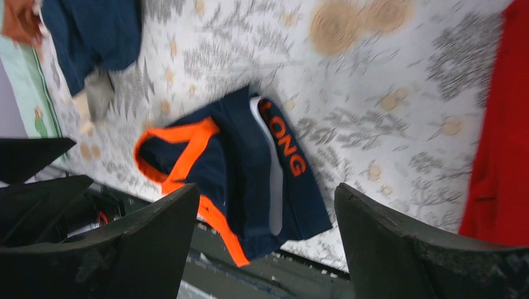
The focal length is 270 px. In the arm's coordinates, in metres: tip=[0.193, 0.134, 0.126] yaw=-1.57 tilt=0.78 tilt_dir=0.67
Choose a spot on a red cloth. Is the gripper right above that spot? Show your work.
Red cloth: pixel (495, 223)
Spot straight below the gripper: (336, 140)
Error right in the picture: about 0.119 m
Error up in the picture: about -0.038 m
Picture right, in the arm's axes = (cos(yaw), sin(yaw)) = (cos(-1.57), sin(-1.57)) = (0.001, -1.000)
Picture up, in the arm's axes = (-sin(yaw), cos(yaw)) = (1.000, 0.001)
Move = error right * picture right + error up * picture up = 0.119 * (0.001, -1.000) + (-0.038) * (1.000, 0.001) = (-0.038, -0.119) m
Goal = tip + move = (0.193, 0.134) + (-0.038, -0.119) = (0.155, 0.015) m
Length of the move = sqrt((-0.038)^2 + (-0.119)^2) = 0.125 m
Lined up (within 0.02 m)? 0.125 >= 0.02, so no
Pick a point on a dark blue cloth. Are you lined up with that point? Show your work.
Dark blue cloth: pixel (94, 26)
Spot straight below the gripper: (336, 140)
Error right in the picture: about -0.322 m
Error up in the picture: about 0.122 m
Picture right, in the arm's axes = (cos(yaw), sin(yaw)) = (cos(-1.57), sin(-1.57)) = (0.001, -1.000)
Picture up, in the arm's axes = (-sin(yaw), cos(yaw)) = (1.000, 0.001)
Move = error right * picture right + error up * picture up = -0.322 * (0.001, -1.000) + 0.122 * (1.000, 0.001) = (0.122, 0.322) m
Goal = tip + move = (0.193, 0.134) + (0.122, 0.322) = (0.315, 0.456) m
Length of the move = sqrt(0.122^2 + 0.322^2) = 0.344 m
Lined up (within 0.02 m)? 0.344 >= 0.02, so no
